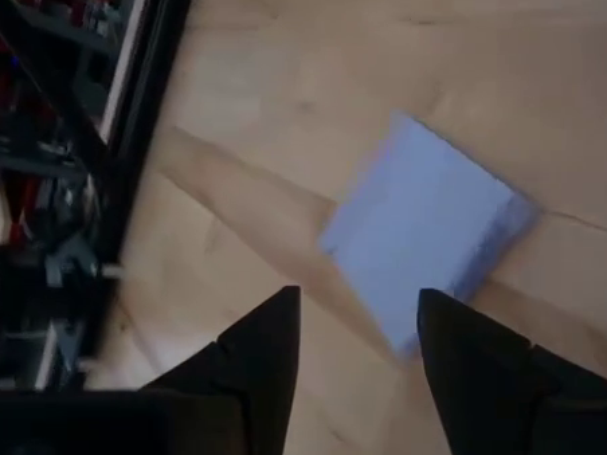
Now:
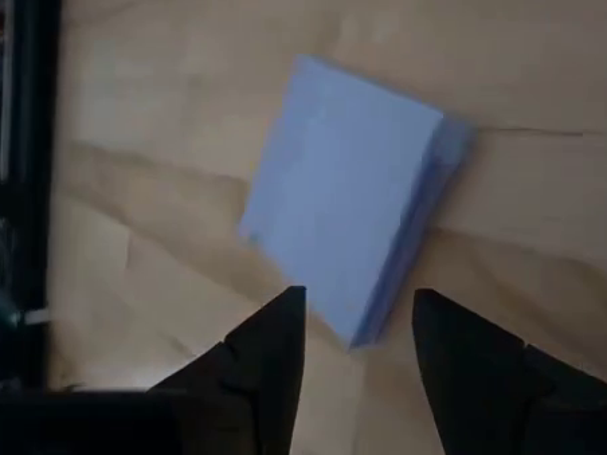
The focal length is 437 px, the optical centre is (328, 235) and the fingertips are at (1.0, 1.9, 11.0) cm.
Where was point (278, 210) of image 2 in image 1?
[359, 235]
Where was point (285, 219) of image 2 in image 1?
[363, 244]
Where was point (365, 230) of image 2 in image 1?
[432, 268]
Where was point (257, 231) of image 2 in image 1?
[334, 248]
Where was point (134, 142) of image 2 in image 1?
[235, 143]
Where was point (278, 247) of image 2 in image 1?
[351, 266]
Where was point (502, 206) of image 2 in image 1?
[547, 273]
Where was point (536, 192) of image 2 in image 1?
[575, 268]
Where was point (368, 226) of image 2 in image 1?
[435, 265]
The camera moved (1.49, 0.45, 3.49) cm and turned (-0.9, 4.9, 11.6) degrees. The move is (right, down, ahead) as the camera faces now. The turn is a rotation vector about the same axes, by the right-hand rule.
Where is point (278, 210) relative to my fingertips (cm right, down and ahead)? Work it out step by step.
Match in image 1: (359, 235)
Lens distortion: small
Without the rotation = (359, 235) rotated by (0.9, -4.9, -11.6) degrees = (321, 226)
Disparity in x = 321 - 278 = 43 px
Pixels from centre = 321 - 328 = -7 px
Depth = (focal length * move right - pixels from centre * move ahead) / disparity = (437 * 1.49 - (-7) * 3.49) / 43 = (651.13 - (-24.43)) / 43 = 675.56 / 43 = 15.7 cm
Right of the camera = (x - centre x) * depth / focal length = (278 - 328) * 15.7 / 437 = -1.8 cm
Down from the camera = (y - centre y) * depth / focal length = (210 - 235) * 15.7 / 437 = -0.9 cm
Offset = (right, down, depth) - fingertips = (-1.8, -0.9, 15.7) - (1.0, 1.9, 11.0) = (-2.8, -2.8, 4.7) cm
Between the fingers? no
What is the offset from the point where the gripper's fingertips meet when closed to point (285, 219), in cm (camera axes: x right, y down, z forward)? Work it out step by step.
Match in image 1: (363, 244)
Lens distortion: small
Without the rotation = (363, 244) rotated by (0.9, -4.9, -11.6) degrees = (326, 234)
Disparity in x = 326 - 285 = 41 px
Pixels from centre = 326 - 328 = -2 px
Depth = (focal length * move right - pixels from centre * move ahead) / disparity = (437 * 1.49 - (-2) * 3.49) / 41 = (651.13 - (-6.98)) / 41 = 658.11 / 41 = 16.1 cm
Right of the camera = (x - centre x) * depth / focal length = (285 - 328) * 16.1 / 437 = -1.6 cm
Down from the camera = (y - centre y) * depth / focal length = (219 - 235) * 16.1 / 437 = -0.6 cm
Offset = (right, down, depth) - fingertips = (-1.6, -0.6, 16.1) - (1.0, 1.9, 11.0) = (-2.6, -2.5, 5.1) cm
Between the fingers? no
